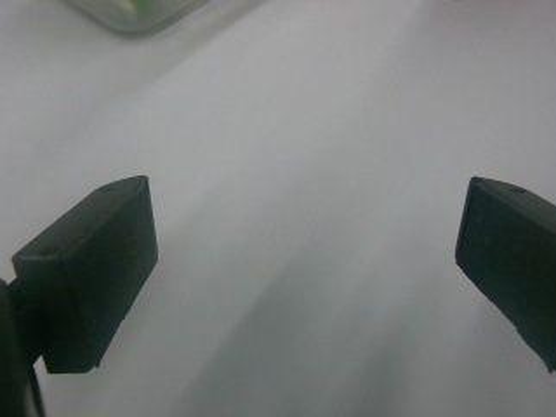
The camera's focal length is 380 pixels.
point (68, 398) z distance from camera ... 11.7 centimetres
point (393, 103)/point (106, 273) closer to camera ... Point (106, 273)
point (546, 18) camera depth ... 20.4 centimetres
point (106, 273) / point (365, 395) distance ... 8.1 centimetres
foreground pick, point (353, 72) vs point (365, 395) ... Point (365, 395)
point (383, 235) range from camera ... 14.0 centimetres
